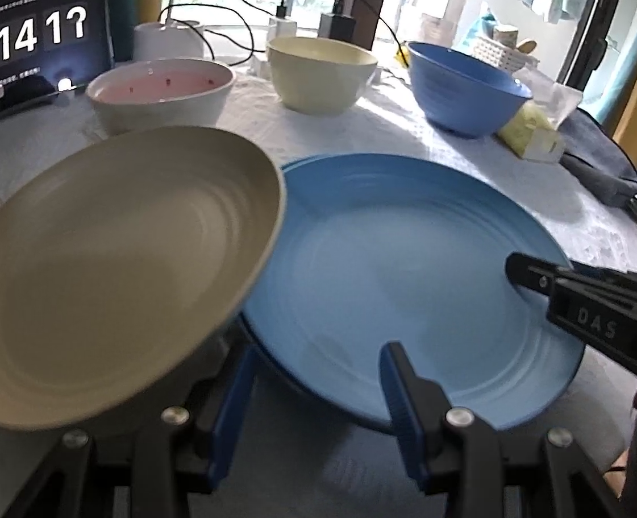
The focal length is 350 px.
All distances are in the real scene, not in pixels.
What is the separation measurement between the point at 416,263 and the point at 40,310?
8.00 inches

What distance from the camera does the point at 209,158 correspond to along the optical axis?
186mm

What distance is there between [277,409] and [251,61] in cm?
42.9

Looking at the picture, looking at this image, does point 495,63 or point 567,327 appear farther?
point 495,63

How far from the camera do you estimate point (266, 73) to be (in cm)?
38.8

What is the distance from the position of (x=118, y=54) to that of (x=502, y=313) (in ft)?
1.705

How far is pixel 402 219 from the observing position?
0.697ft

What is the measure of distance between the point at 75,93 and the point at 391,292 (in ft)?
1.302

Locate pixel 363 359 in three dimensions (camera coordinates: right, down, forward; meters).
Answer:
(0.020, 0.044, 0.146)

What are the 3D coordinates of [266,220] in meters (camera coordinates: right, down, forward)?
(-0.021, -0.016, 0.143)

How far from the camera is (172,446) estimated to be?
66mm

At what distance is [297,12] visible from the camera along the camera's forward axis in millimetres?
1675

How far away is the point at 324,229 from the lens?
19.7 centimetres

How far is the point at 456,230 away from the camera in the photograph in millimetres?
210

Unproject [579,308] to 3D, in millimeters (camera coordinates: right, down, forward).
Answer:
(98, 18, 103)

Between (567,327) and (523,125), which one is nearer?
(567,327)

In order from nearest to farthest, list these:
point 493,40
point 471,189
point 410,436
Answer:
point 410,436 → point 471,189 → point 493,40

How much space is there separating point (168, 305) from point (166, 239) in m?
0.040

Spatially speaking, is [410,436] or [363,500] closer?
[410,436]

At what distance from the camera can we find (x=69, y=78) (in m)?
0.283

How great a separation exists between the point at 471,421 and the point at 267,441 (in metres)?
0.084

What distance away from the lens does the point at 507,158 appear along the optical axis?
36.4 cm

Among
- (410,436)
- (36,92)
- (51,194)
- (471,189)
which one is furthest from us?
(36,92)
